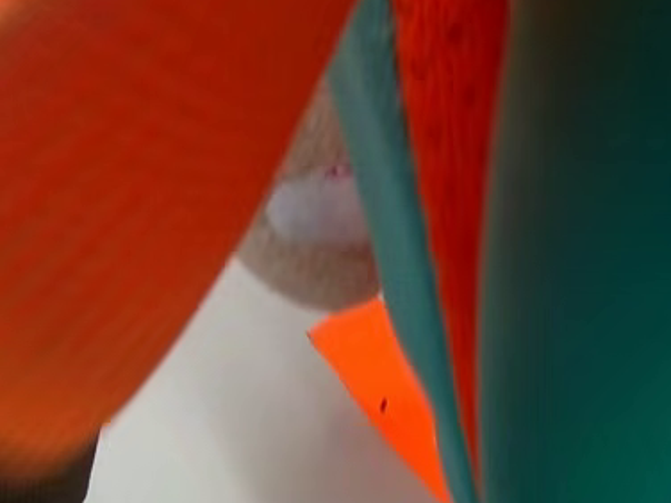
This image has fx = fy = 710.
Q1. So how far away from us is the surface at (63, 362) in this picture? Give it in mm.
A1. 45mm.

Q2. what depth is the surface at (31, 245) at
Give it in mm.
A2. 42mm.

Q3. the depth at the surface at (107, 159)? Give it in mm.
A3. 42mm.

Q4. I need to know if the surface at (72, 131) is closer than 60mm to the camera. Answer yes or no.
A4. Yes.

Q5. Say the depth of the surface at (586, 88). Give it in mm.
A5. 60mm.

Q6. Report the point-to-point distance between the surface at (31, 245) and the surface at (72, 131). Give it in mm.
A6. 7mm.

